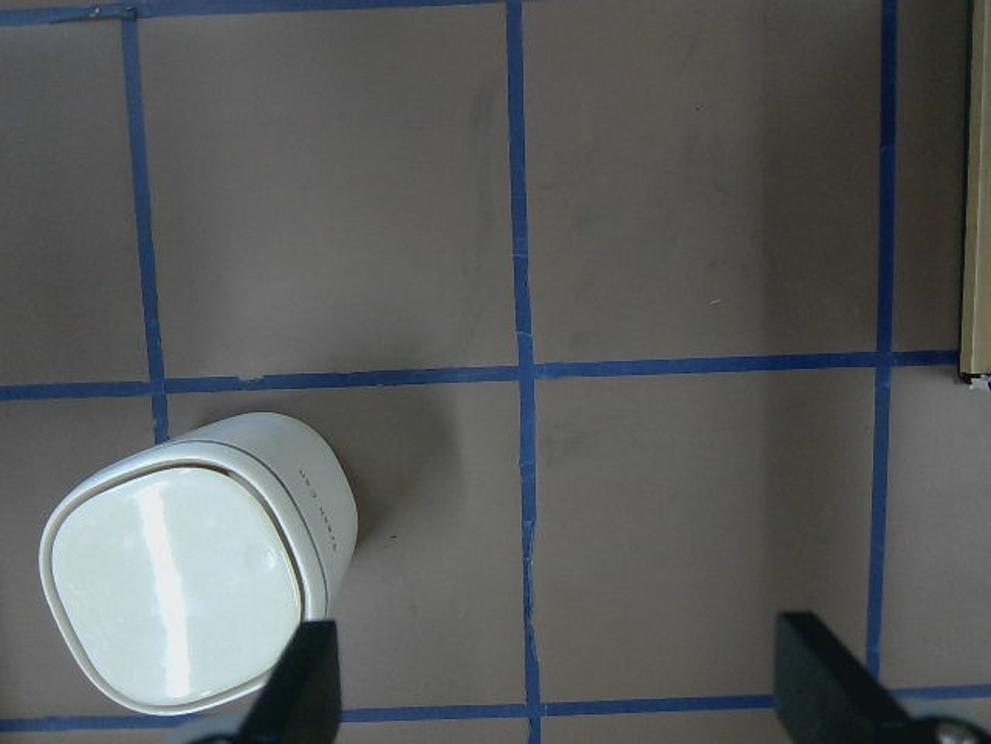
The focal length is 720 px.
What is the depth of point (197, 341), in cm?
46.9
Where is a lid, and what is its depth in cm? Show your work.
Position in the image: (177, 588)
Opposite edges: (70, 639), (280, 534)
Size in the image = √((280 − 70)² + (639 − 534)²) = 235 px
Actual size ≈ 12.0 cm
Distance = focal length × actual size / size in the image = 720 × 12.0 / 235 = 36.8 cm
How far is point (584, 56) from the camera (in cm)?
44.8
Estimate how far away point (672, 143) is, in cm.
45.5
